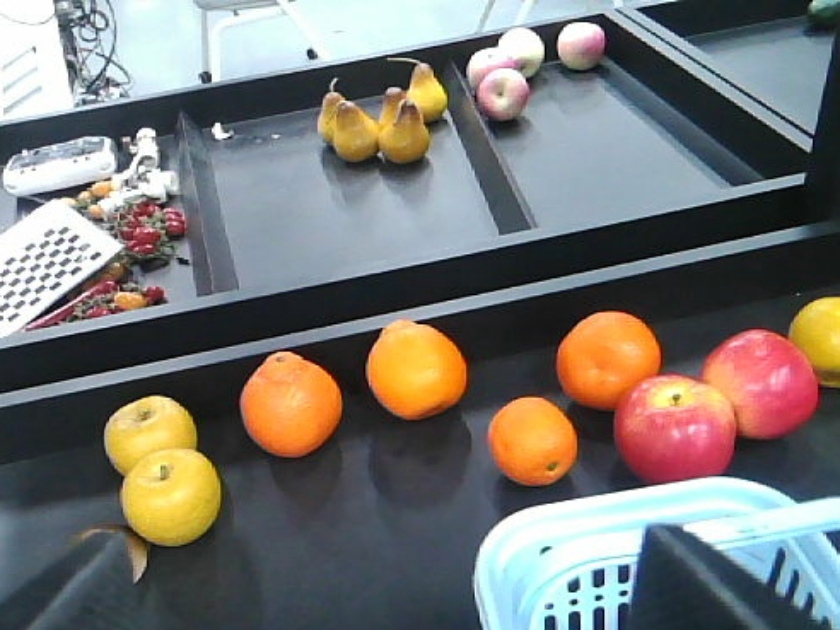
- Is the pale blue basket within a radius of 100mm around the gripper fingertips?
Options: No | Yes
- No
